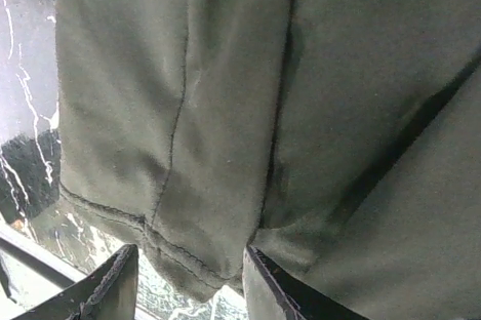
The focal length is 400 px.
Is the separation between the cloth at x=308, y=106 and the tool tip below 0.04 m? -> No.
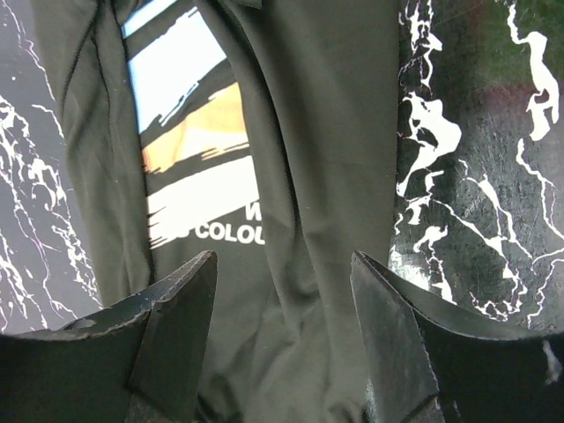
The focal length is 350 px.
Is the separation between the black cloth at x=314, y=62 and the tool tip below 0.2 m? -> Yes.
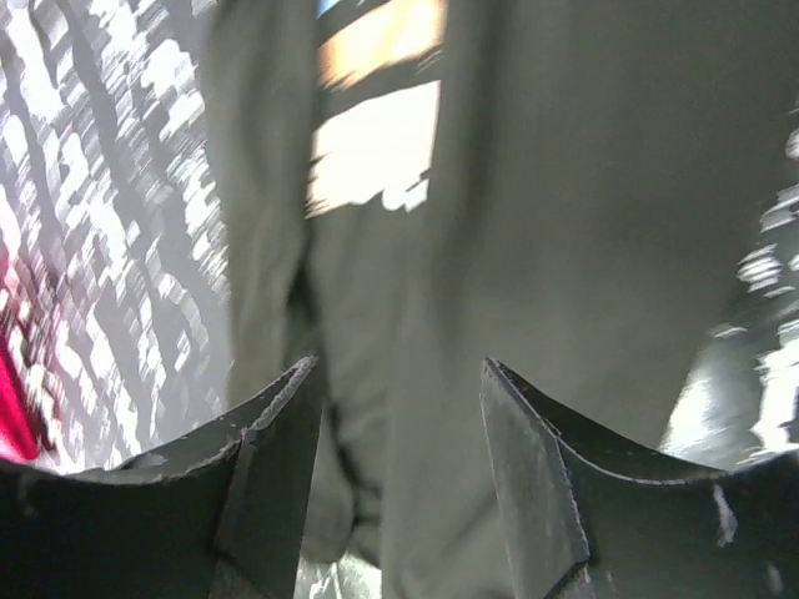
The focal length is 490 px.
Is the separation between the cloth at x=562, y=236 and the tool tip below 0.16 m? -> Yes.
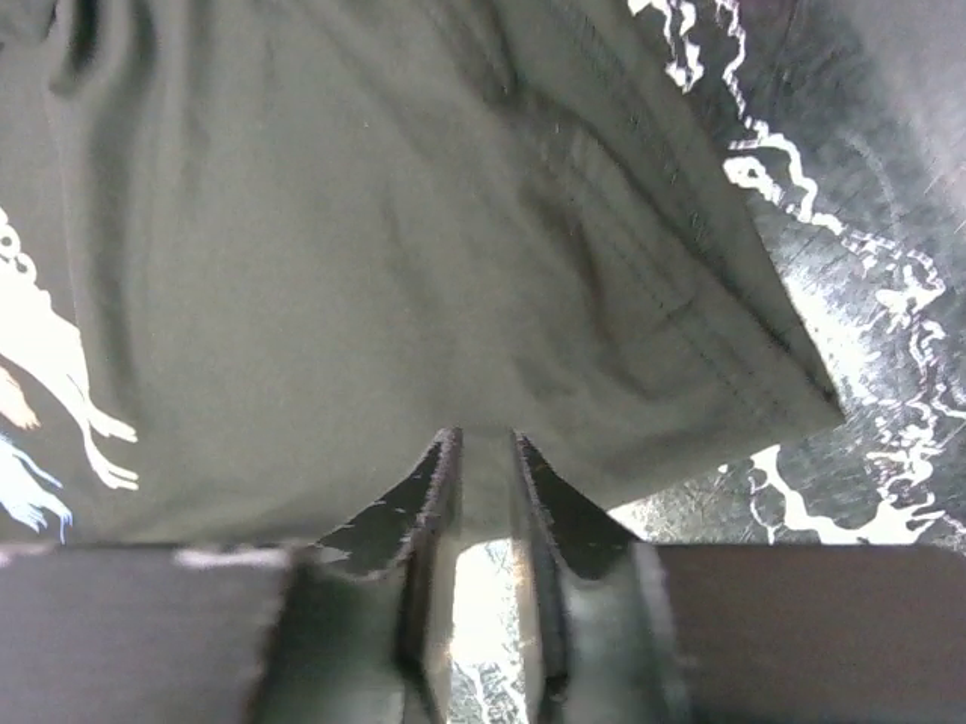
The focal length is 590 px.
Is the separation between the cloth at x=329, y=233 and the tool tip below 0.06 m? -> No.
